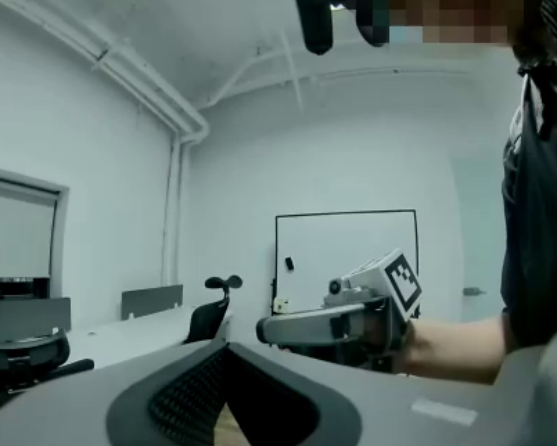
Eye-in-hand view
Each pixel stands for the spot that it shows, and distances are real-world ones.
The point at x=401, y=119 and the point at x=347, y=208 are 4.2 ft apart.
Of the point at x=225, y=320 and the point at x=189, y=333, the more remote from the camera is the point at x=225, y=320.
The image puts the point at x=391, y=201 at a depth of 6.9 ft.
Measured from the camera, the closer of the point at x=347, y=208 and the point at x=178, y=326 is the point at x=178, y=326.
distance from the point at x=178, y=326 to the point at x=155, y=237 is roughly 3.2 ft
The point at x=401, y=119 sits 7.3 ft from the camera.
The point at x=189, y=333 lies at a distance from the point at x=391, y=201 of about 7.2 ft.
